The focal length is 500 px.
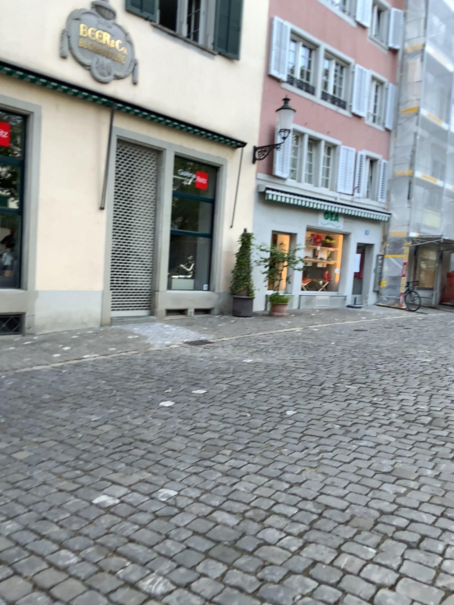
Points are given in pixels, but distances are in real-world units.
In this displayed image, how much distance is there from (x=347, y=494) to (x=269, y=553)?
0.78m

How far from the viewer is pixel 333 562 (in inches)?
89.4

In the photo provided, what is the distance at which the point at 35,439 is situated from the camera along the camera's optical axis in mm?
3943

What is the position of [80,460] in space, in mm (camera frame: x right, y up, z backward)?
(-1040, -1129, -3527)

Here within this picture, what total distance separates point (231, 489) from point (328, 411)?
5.97ft

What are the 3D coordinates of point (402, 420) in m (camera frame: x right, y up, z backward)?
(1.50, -1.03, -4.31)

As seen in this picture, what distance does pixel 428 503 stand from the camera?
283 centimetres

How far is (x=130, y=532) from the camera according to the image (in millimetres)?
2574

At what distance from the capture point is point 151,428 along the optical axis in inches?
167

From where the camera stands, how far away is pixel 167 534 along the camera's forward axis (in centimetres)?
254

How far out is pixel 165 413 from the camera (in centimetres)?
465

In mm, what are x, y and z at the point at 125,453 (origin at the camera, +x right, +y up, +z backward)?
(-749, -1117, -3650)

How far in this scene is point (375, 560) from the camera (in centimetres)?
229

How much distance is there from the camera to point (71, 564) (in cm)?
230
